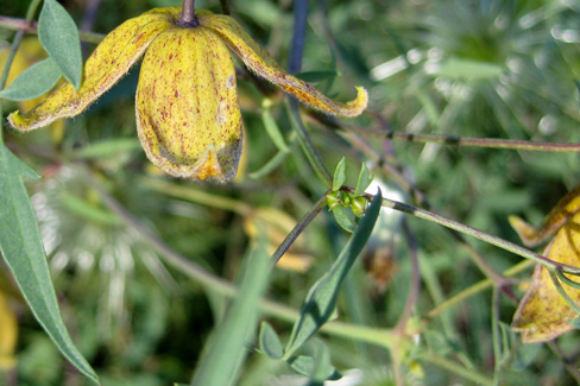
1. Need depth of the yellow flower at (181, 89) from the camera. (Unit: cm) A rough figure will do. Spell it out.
ten centimetres
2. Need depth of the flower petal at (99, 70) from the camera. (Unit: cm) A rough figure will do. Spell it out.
ten centimetres
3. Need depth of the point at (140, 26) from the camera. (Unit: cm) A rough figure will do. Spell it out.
ten centimetres
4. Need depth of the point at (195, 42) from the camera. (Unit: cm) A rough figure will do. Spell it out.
ten centimetres
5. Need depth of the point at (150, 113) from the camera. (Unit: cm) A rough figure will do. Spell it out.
ten centimetres
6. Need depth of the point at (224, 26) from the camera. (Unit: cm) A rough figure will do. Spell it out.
ten centimetres
